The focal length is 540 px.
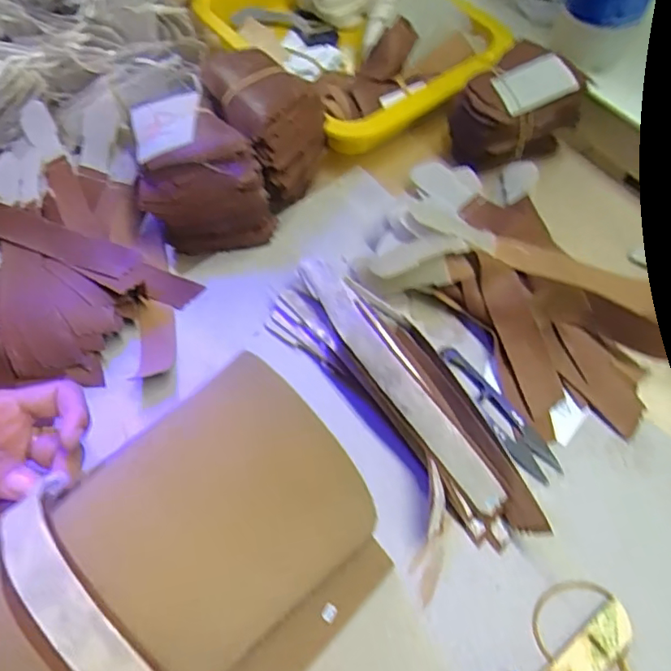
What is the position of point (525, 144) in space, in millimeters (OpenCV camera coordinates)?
(154, -154, 433)

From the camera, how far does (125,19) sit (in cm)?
47.3

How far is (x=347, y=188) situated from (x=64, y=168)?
22.7 cm

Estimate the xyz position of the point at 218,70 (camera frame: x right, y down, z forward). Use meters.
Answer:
(-0.087, -0.197, 0.398)

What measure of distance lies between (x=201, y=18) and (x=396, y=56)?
0.617 ft

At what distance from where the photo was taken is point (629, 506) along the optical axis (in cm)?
31.4

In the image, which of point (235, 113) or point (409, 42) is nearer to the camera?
point (235, 113)

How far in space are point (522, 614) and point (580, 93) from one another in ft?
1.167

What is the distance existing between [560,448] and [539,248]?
133mm

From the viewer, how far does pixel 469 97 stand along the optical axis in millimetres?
395

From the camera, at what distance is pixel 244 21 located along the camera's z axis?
20.95 inches

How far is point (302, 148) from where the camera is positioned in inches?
15.15

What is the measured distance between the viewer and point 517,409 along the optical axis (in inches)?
13.44

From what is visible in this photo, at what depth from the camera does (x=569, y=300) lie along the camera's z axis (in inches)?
13.32

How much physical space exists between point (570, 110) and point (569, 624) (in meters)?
0.348

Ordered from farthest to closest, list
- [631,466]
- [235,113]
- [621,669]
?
[235,113]
[631,466]
[621,669]

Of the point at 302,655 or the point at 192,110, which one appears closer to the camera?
the point at 302,655

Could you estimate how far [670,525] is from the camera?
30.6 centimetres

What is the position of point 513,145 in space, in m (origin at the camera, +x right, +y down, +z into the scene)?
(0.140, -0.149, 0.422)

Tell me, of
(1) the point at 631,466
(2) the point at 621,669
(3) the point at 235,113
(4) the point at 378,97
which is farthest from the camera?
(4) the point at 378,97

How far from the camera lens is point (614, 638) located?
0.918ft

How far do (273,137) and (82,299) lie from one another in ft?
0.555

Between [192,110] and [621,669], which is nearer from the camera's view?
[621,669]
